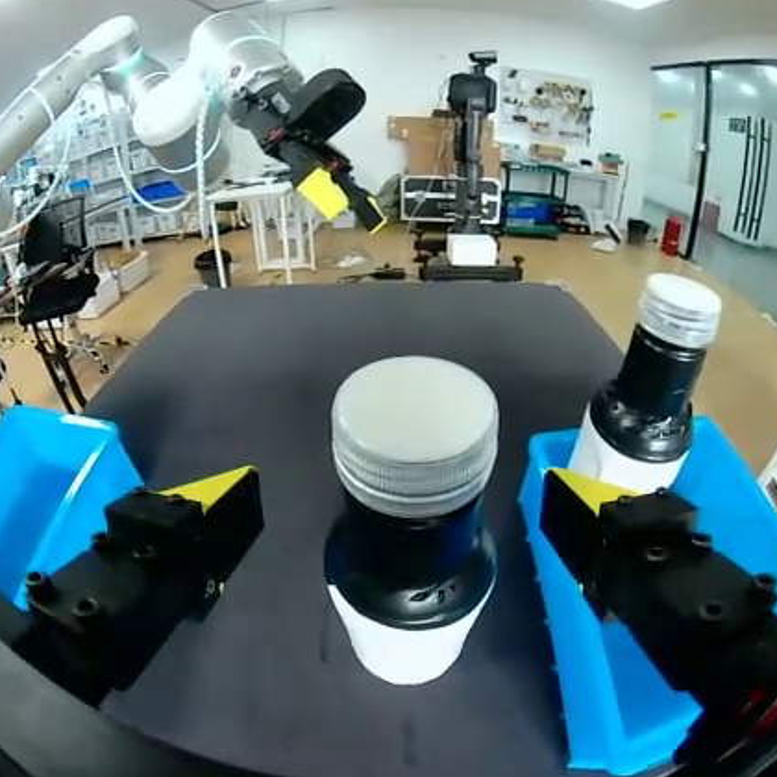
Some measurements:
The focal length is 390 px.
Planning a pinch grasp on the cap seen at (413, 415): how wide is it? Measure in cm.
approx. 3.6 cm
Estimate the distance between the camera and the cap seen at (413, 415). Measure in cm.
approx. 8.5 cm
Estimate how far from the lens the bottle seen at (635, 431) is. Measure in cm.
approx. 16.3 cm
